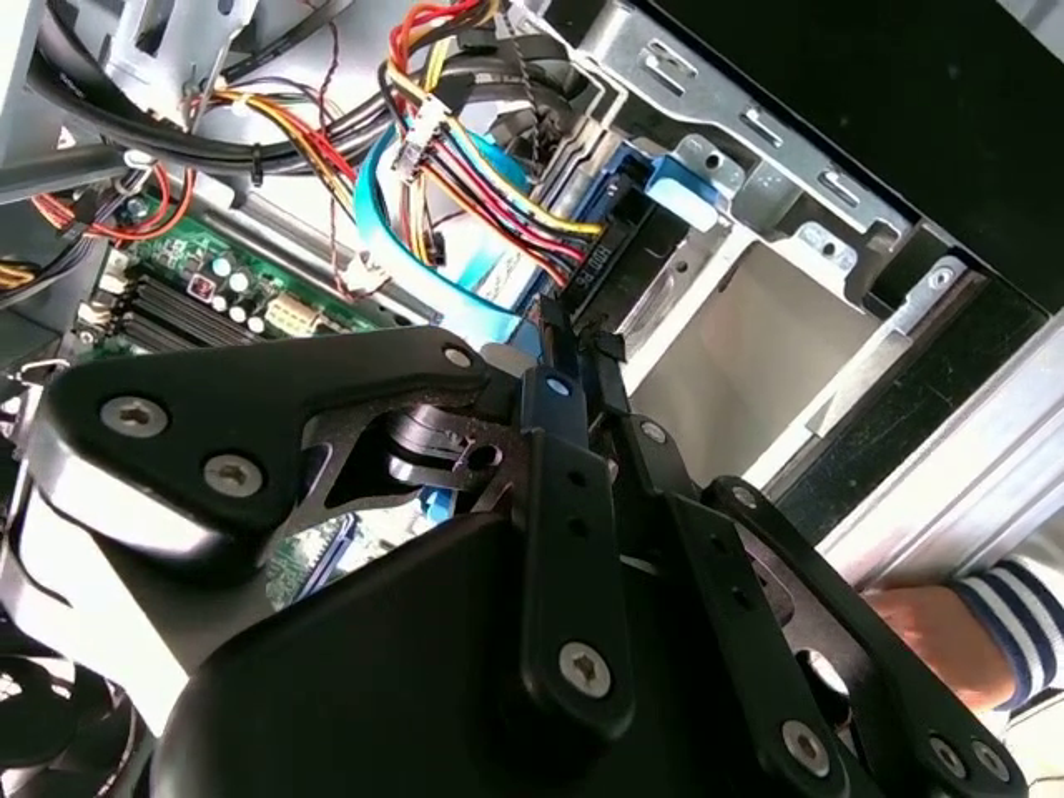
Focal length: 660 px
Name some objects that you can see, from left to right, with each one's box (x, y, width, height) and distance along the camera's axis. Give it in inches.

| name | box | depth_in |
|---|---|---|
| black cable | [28, 53, 491, 123] | 9.4 |
| multicolored wire bundle | [32, 165, 163, 78] | 10.1 |
| black cable | [37, 0, 99, 113] | 6.8 |
| green circuit board | [128, 218, 248, 114] | 11.9 |
| multicolored wire bundle | [211, 88, 145, 121] | 9.0 |
| black cable | [221, 0, 133, 85] | 10.8 |
| green circuit board | [266, 515, 83, 95] | 15.2 |
| multicolored wire bundle | [384, 0, 218, 286] | 5.9 |
| black cable | [497, 33, 72, 30] | 9.0 |

